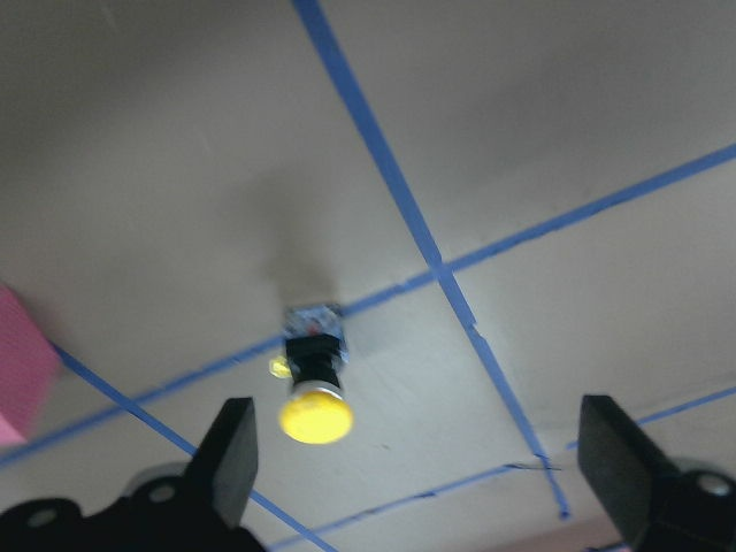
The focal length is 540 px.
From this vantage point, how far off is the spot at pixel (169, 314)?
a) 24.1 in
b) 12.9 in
b)
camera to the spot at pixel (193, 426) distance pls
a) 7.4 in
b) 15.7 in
b)
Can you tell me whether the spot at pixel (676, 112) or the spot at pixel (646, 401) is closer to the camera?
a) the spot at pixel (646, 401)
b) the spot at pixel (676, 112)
b)
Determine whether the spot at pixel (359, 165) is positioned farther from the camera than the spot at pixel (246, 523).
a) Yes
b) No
b)
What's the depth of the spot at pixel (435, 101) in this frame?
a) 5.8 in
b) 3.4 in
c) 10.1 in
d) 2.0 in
c)
